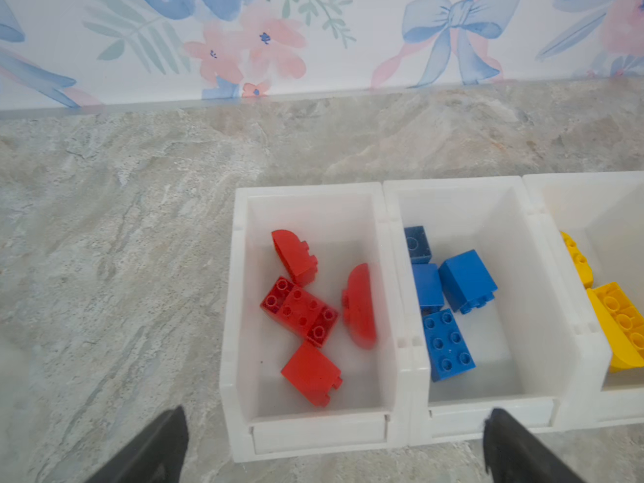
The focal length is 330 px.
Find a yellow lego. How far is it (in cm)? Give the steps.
Pixel: (636, 346)
Opposite edges: (617, 283), (640, 366)
Span in the image = √((640 − 617)² + (366 − 283)²) = 86 px
True span ≈ 6.9 cm
Depth = focal length × true span / span in the image = 330 × 6.9 / 86 = 26.5 cm
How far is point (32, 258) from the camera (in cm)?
32.1
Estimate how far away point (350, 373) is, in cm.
28.0
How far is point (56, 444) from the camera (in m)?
0.251
